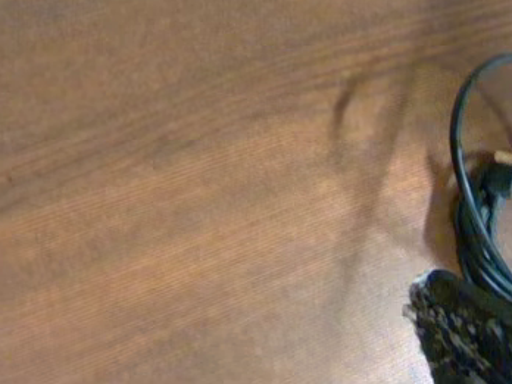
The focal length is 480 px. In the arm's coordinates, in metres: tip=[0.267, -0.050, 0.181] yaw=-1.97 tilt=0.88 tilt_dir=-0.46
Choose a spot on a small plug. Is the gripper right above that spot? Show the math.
Small plug: at (505, 166)
Where the gripper would land: (170, 319)
Gap right in the picture ≈ 0.206 m
Gap up in the picture ≈ 0.089 m
Picture right, in the arm's axes = (cos(yaw), sin(yaw)) = (cos(-1.97), sin(-1.97)) = (-0.389, -0.921)
Picture up, in the arm's axes = (-sin(yaw), cos(yaw)) = (0.921, -0.389)
Move = gap right × picture right + gap up × picture up = 0.206 × (-0.389, -0.921) + 0.089 × (0.921, -0.389) = (0.002, -0.224) m
Goal = tip + move = (0.267, -0.050) + (0.002, -0.224) = (0.269, -0.274) m
Length of the move = √(0.002² + (-0.224)²) = 0.224 m
Lined up (within 0.02 m)? 0.224 ≥ 0.02, so no
